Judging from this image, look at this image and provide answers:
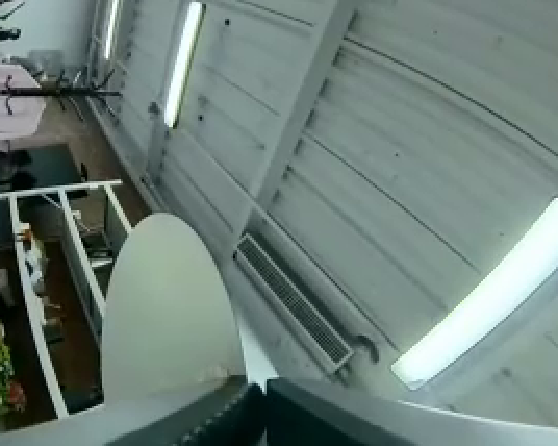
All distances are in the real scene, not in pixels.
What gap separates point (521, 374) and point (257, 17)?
3.212m

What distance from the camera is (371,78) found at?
1.878 meters

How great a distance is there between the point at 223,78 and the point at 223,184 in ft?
3.470

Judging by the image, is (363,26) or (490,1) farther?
(363,26)

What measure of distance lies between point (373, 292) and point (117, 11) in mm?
5173

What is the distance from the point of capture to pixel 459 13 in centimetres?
143.7

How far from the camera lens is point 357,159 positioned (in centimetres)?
205.6

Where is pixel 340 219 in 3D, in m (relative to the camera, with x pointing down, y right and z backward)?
(-0.023, 0.436, -2.217)

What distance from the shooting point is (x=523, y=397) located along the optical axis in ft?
4.681

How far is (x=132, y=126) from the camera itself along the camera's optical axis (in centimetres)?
457.4

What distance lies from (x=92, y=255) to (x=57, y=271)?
0.682 m

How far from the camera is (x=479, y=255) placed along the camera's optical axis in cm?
159.5

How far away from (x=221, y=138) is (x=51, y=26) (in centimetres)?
398.2

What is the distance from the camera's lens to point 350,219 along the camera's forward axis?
216.0 centimetres

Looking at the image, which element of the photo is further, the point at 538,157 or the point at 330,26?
the point at 330,26

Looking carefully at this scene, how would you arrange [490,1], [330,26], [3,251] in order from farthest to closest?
[3,251]
[330,26]
[490,1]

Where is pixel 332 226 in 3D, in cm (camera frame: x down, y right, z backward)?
(2.2, 38.5, -226.9)

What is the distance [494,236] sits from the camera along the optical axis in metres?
1.527

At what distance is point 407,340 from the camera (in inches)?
77.16

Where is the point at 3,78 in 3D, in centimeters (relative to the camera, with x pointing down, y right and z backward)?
(-88.6, -163.8, -138.5)

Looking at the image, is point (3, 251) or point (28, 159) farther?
point (28, 159)

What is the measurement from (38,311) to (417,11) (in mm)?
2922

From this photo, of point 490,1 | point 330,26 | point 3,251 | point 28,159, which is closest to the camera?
point 490,1
